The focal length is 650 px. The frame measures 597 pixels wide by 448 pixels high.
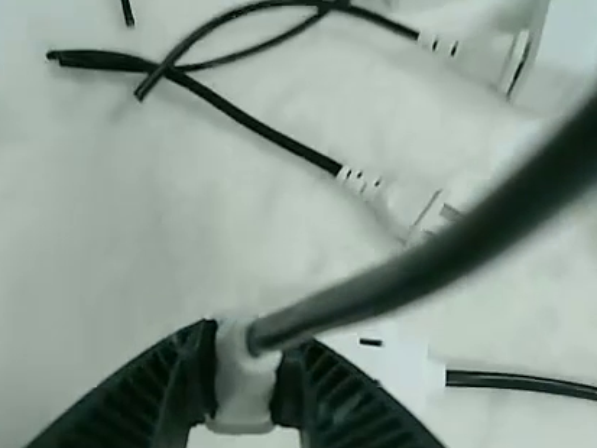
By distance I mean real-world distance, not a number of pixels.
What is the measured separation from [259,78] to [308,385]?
17.0 cm

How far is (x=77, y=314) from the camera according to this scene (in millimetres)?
218

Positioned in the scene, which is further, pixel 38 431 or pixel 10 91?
pixel 10 91

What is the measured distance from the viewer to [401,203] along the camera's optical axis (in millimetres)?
228

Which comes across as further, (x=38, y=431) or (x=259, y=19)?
(x=259, y=19)

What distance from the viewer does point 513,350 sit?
0.217 metres

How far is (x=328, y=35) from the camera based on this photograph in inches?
10.50

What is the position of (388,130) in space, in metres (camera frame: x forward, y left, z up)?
(0.250, -0.034, 0.035)

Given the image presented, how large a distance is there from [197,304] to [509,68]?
0.139m

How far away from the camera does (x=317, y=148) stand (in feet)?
0.808

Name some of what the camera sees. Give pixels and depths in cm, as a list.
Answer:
- white two-prong plug (242,392): 12.4 cm

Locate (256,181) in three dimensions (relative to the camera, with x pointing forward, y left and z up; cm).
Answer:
(24.0, 1.5, 1.6)

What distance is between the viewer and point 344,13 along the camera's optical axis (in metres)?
0.271

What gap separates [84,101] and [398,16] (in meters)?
0.130

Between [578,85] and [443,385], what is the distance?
0.115 m

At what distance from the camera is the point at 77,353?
21.3cm

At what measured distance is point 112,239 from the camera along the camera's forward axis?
229mm

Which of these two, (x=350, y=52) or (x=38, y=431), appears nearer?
(x=38, y=431)
